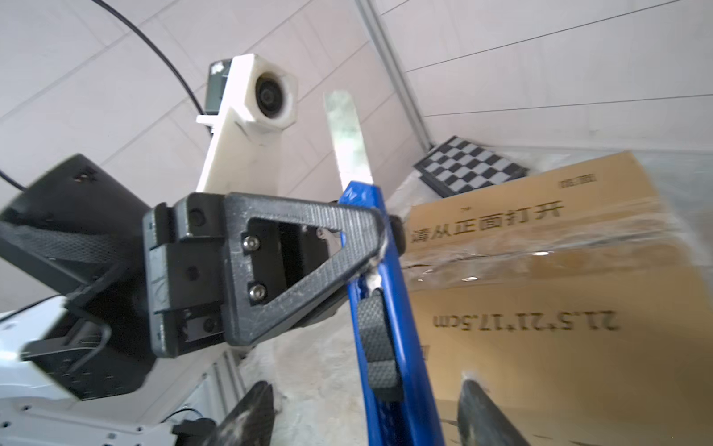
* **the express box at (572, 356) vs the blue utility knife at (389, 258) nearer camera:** the blue utility knife
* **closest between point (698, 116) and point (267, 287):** point (267, 287)
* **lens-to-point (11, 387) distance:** 0.22 m
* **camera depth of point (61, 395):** 0.22 m
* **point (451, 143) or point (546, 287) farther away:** point (451, 143)
